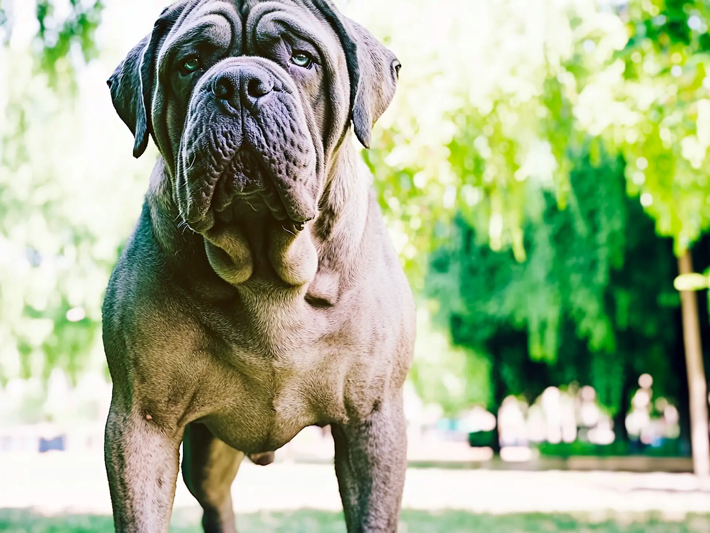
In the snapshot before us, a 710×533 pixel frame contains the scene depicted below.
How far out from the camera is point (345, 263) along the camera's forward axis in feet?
7.96

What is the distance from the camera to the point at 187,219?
6.55ft

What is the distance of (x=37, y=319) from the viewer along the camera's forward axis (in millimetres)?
12992

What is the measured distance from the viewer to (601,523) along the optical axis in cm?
946

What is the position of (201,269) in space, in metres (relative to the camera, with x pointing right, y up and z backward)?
(-0.44, -0.01, -2.30)

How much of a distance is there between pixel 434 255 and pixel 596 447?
9645 mm

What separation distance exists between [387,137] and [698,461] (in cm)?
1189

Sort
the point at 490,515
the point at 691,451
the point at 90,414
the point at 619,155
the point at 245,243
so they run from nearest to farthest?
the point at 245,243 < the point at 490,515 < the point at 619,155 < the point at 691,451 < the point at 90,414

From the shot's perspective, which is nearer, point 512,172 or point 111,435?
point 111,435

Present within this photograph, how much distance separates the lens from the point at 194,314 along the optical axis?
7.50ft

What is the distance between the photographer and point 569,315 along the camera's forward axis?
1766 cm

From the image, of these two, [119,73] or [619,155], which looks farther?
[619,155]

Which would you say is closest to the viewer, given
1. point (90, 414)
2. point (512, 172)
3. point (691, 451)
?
point (512, 172)

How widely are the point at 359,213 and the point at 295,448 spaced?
101ft

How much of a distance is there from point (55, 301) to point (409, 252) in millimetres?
6555

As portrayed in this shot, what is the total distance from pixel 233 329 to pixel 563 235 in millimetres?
15545

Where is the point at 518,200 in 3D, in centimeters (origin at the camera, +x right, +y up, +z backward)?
(181, 73, -896)

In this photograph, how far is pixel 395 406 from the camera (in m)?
2.58

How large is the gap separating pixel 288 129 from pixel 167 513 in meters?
1.20

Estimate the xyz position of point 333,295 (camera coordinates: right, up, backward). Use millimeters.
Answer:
(-63, -86, -2398)

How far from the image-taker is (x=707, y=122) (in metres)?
7.09

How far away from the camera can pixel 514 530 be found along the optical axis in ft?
28.7

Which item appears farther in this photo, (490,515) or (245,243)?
(490,515)
